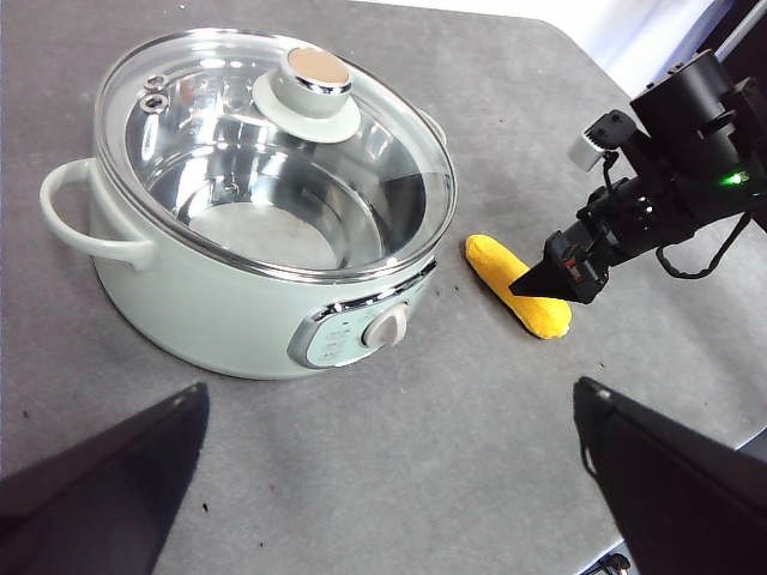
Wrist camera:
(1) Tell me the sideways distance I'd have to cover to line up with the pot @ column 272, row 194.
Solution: left: 10.8 centimetres
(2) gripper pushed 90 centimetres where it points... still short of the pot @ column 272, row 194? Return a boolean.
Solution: false
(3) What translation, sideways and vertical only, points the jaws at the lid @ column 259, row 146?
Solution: left: 11.0 centimetres and up: 2.4 centimetres
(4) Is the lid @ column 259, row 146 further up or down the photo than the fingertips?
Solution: up
